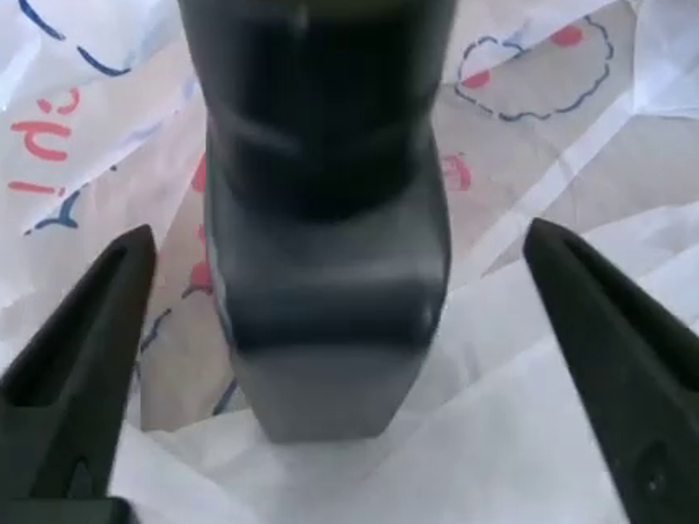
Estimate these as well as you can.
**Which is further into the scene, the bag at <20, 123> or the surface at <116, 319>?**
The bag at <20, 123>.

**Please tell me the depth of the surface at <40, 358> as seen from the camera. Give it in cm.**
Around 8.1 cm.

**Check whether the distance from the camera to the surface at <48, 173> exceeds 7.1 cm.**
Yes.

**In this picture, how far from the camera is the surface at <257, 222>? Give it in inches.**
Around 3.0 in.

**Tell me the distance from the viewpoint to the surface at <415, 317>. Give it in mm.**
Around 74 mm.

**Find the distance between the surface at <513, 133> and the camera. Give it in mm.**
Around 207 mm.

